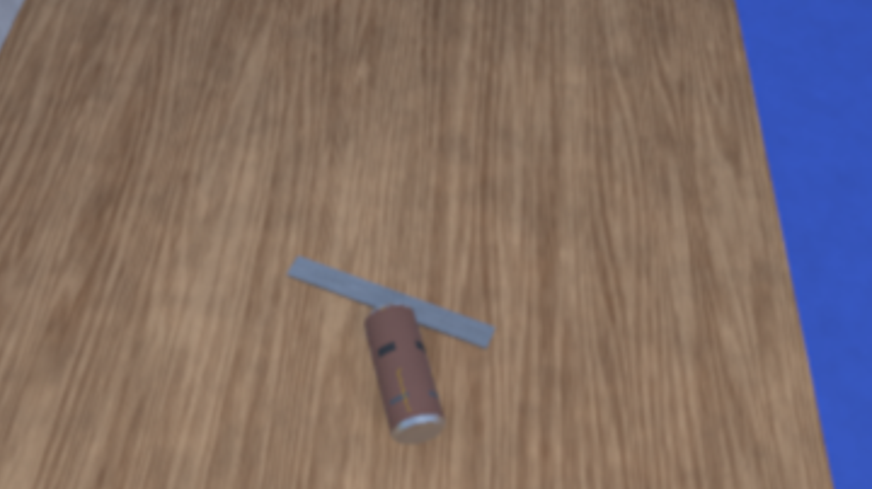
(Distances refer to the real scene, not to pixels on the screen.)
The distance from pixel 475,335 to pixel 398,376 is 11.8 centimeters.
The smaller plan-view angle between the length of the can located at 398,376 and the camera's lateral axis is 76 deg.
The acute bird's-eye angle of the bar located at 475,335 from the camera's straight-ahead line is 69 deg.
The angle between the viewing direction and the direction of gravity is 37 deg.
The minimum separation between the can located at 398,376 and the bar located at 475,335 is 1.0 centimeters.
